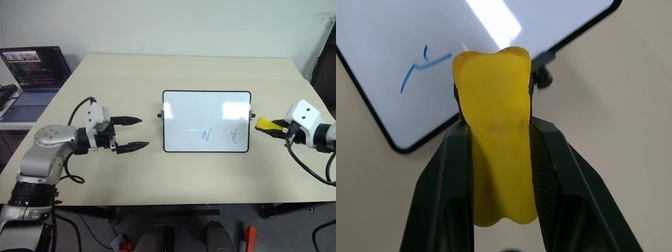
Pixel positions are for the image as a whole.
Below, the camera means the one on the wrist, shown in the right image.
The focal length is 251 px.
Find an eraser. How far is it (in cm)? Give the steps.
Pixel: (497, 138)
Edge pixels: (490, 53), (501, 218)
Span in the image = sqrt((501 - 490)^2 + (218 - 53)^2) = 165 px
True span ≈ 6.1 cm
Distance = focal length * true span / span in the image = 251 * 6.1 / 165 = 9.3 cm
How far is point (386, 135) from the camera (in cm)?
20.9
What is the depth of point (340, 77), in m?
0.22
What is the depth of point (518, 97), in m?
0.09
